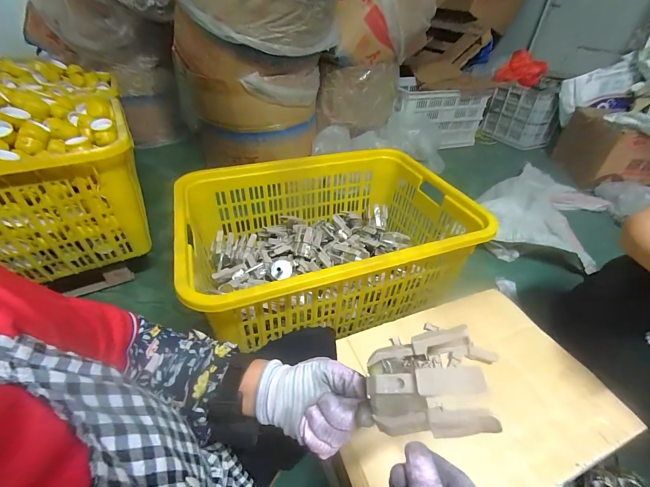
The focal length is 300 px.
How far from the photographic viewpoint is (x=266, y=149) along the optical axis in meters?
1.571

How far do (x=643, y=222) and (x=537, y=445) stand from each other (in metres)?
0.481

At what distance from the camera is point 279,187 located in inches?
41.96

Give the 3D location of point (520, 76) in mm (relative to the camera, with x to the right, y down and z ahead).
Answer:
(1316, -1123, 2031)

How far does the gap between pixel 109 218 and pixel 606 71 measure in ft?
8.925

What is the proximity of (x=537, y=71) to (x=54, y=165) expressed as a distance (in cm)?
252.8

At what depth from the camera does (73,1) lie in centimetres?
136.0

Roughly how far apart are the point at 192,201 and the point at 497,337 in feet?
2.999

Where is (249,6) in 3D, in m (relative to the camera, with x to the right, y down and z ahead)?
(-0.244, -0.771, 0.981)

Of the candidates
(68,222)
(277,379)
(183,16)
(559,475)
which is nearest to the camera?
(277,379)

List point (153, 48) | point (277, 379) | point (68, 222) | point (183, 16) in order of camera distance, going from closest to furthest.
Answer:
1. point (277, 379)
2. point (68, 222)
3. point (183, 16)
4. point (153, 48)

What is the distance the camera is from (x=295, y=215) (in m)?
1.150

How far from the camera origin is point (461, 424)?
0.235 m

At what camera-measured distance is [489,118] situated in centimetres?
229.9

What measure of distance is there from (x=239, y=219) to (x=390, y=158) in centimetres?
60.5

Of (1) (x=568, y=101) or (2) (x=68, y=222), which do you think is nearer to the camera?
(2) (x=68, y=222)

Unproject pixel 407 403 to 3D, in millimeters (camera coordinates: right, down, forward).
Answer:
(72, 139, 262)

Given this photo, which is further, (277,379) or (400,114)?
(400,114)

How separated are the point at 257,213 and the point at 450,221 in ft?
2.200

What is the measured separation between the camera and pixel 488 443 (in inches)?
19.02

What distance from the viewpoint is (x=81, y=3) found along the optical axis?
4.462 feet

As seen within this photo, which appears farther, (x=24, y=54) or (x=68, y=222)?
(x=24, y=54)

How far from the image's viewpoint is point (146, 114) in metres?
1.756
